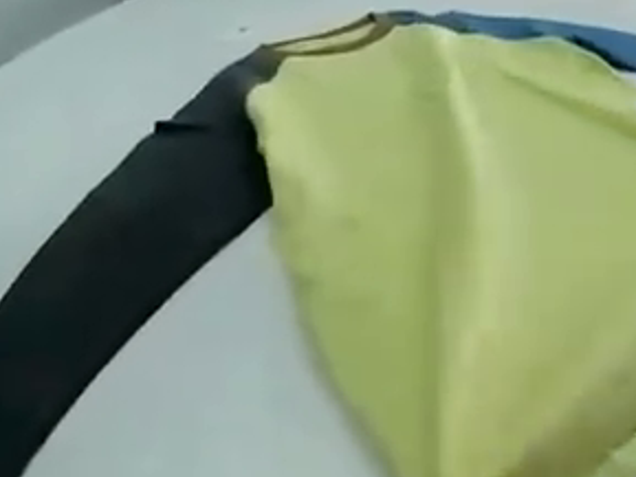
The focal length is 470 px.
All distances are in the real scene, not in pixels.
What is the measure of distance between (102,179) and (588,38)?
0.463 metres

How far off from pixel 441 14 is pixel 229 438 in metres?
0.457

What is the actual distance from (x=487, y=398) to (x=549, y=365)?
2.7 centimetres

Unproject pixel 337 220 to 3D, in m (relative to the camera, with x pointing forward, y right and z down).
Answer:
(0.215, 0.009, -0.008)

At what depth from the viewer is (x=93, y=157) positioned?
1.113 ft

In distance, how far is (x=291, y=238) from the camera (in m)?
0.223

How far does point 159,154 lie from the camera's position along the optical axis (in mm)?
311

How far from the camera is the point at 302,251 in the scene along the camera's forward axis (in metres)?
0.214

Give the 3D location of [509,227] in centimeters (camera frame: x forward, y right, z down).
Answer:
(19.0, 8.2, -0.6)

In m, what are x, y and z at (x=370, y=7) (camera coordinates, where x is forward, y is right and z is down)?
(0.497, 0.046, -0.271)

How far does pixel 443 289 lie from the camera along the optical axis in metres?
0.171

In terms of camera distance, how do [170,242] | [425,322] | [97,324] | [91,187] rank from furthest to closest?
1. [91,187]
2. [170,242]
3. [97,324]
4. [425,322]

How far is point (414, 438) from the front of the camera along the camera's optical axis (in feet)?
0.446

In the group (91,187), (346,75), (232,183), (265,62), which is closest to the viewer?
(232,183)

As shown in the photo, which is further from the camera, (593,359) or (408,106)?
(408,106)

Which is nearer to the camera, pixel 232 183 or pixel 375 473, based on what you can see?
pixel 375 473

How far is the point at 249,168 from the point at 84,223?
11.3cm

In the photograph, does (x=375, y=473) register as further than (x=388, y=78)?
No

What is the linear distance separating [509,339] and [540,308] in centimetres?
2.1

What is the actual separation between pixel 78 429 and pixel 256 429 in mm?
86

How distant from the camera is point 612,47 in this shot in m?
0.383

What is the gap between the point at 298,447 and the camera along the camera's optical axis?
0.153 m

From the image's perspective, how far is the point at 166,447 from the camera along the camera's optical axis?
0.162 meters
